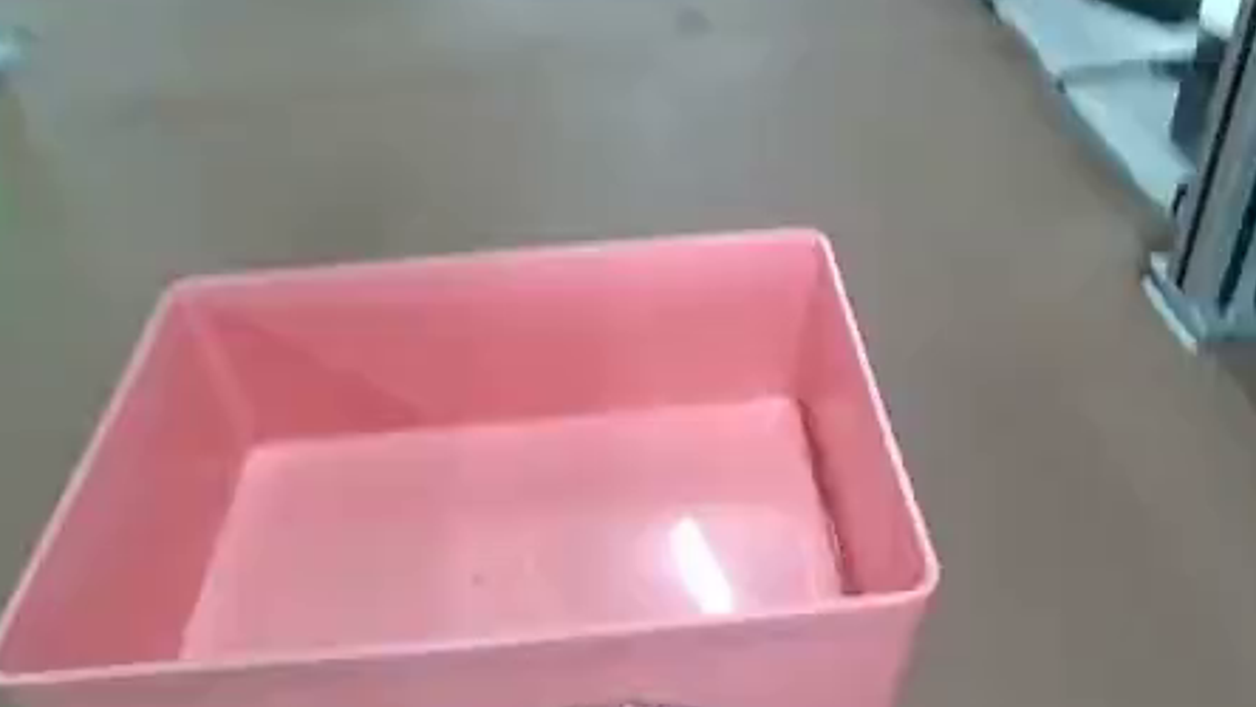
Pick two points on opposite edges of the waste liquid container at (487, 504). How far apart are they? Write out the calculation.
True size ~ 31.9 cm
Edge pixels: (30, 563), (909, 477)
Size in the image = sqrt((909 - 30)**2 + (563 - 477)**2) = 883 px
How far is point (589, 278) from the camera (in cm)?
54.4
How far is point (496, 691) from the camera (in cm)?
37.7
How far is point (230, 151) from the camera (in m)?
0.859
